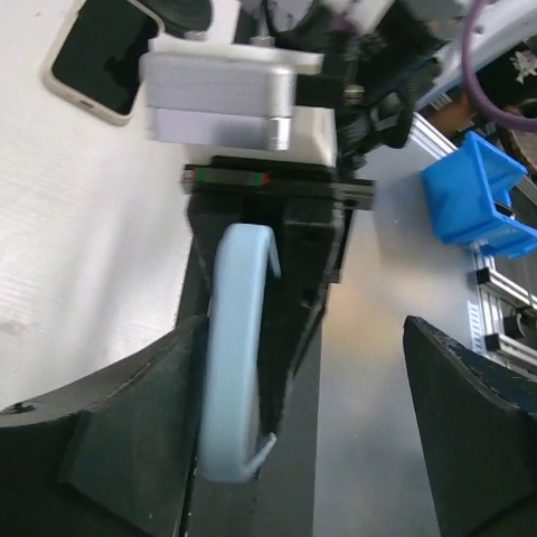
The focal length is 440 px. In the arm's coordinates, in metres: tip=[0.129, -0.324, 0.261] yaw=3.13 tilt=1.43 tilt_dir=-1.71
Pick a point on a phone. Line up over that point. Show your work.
Phone: pixel (91, 69)
Where the gripper would land: (74, 417)
Offset right in the picture ≈ -0.064 m, ignoring height (the point only appears right of the landing spot because of the viewpoint)
Offset up in the picture ≈ 0.291 m
Picture right, in the arm's axes = (cos(yaw), sin(yaw)) = (cos(3.13), sin(3.13)) = (-1.000, 0.012)
Picture up, in the arm's axes = (-sin(yaw), cos(yaw)) = (-0.012, -1.000)
Move = offset right * picture right + offset up * picture up = -0.064 * (-1.000, 0.012) + 0.291 * (-0.012, -1.000) = (0.061, -0.292) m
Target = tip + move = (0.129, -0.324) + (0.061, -0.292) = (0.190, -0.616) m
Length of the move = sqrt(0.061^2 + (-0.292)^2) = 0.298 m
Lined up before the move (within 0.02 m)? 0.298 >= 0.02, so no
